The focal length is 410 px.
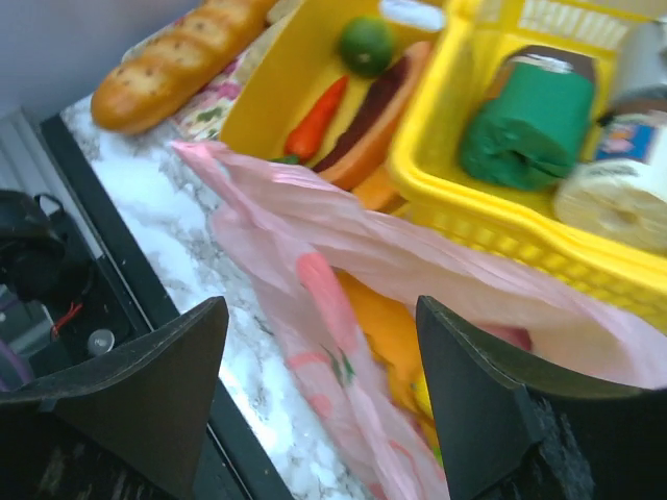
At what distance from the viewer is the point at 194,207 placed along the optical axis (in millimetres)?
506

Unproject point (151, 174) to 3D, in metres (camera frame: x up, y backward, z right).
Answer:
(0.101, -0.527, -0.239)

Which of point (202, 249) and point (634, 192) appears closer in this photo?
point (634, 192)

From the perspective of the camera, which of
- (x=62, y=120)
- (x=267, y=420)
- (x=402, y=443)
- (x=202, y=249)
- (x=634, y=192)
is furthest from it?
(x=62, y=120)

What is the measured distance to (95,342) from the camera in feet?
1.473

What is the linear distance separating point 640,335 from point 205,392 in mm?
190

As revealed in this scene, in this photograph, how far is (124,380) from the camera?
0.079m

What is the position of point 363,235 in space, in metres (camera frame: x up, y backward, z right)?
(0.012, -0.302, 0.020)

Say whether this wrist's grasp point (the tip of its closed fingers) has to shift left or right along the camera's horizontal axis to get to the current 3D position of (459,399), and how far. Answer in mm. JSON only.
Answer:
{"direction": "right", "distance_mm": 36}

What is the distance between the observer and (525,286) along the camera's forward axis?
0.772 feet

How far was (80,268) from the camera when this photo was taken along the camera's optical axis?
1.506 feet

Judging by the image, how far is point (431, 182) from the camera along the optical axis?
0.739 feet

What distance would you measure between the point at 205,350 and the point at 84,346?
0.409 metres

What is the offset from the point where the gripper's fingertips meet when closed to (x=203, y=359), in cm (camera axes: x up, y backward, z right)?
(-1.3, 2.6, -3.4)

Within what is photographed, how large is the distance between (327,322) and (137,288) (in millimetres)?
309

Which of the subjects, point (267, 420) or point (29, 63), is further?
point (29, 63)

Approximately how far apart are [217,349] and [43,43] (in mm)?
601

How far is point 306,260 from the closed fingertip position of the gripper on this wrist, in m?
0.119

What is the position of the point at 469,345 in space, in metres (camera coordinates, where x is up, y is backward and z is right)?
(-0.022, -0.096, 0.031)

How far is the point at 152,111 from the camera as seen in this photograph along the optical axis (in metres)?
0.507

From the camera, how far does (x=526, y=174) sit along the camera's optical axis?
0.440 m

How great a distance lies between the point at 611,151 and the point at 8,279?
1.881ft

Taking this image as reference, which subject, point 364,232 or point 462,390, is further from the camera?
point 364,232

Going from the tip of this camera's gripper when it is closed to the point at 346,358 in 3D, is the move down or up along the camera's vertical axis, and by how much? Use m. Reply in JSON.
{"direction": "down", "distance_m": 0.051}

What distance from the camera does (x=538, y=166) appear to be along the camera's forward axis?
16.57 inches

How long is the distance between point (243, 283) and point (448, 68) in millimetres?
315

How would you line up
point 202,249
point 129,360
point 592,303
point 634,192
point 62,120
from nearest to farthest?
point 129,360, point 592,303, point 634,192, point 202,249, point 62,120
